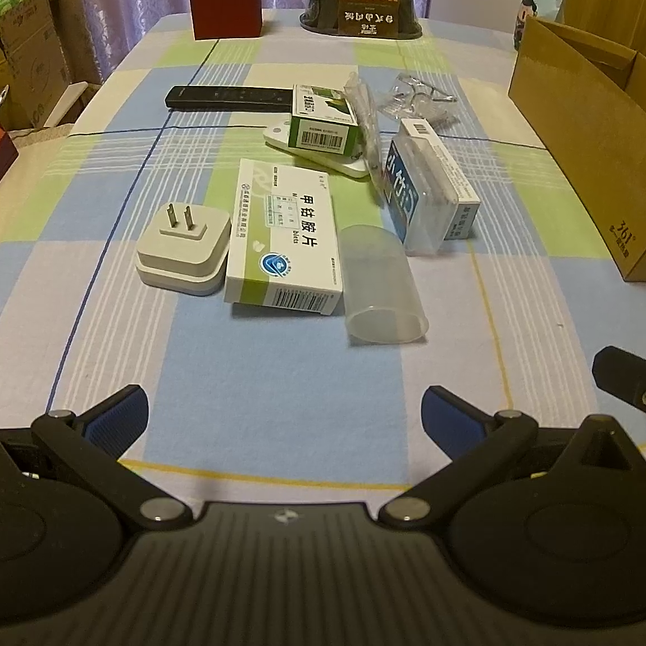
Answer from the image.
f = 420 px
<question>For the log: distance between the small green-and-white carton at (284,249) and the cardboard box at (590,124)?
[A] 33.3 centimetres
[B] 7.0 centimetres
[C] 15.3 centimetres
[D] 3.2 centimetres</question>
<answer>[A]</answer>
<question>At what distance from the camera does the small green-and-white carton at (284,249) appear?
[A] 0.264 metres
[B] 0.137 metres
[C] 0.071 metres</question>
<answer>[A]</answer>
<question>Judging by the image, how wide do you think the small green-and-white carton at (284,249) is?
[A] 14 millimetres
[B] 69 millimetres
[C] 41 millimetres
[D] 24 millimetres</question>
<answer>[B]</answer>
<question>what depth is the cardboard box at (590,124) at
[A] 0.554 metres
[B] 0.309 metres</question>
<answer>[B]</answer>
